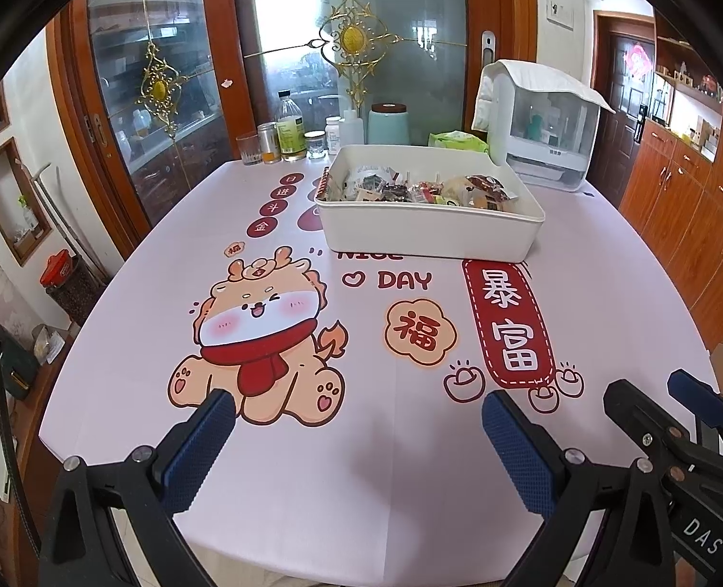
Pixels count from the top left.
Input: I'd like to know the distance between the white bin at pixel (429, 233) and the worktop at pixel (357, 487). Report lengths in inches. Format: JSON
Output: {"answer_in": 12.1}
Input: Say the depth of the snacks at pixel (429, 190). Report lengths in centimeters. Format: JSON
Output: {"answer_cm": 45.5}
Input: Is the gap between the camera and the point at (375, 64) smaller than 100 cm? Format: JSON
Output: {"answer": true}
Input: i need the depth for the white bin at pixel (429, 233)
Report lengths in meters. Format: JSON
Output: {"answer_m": 0.374}
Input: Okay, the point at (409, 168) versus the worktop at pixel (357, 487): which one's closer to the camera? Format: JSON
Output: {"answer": "worktop at pixel (357, 487)"}
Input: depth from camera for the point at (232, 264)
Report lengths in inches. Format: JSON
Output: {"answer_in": 16.6}
